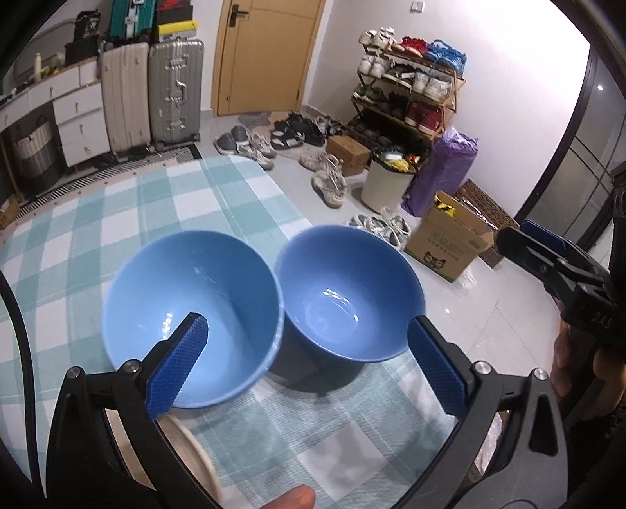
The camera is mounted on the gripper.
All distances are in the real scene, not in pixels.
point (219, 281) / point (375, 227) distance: 1.111 metres
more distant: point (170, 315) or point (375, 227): Point (375, 227)
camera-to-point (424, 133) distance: 1.420 metres
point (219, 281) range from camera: 0.300 metres
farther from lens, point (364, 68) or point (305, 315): Point (364, 68)
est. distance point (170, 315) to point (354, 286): 0.275 metres
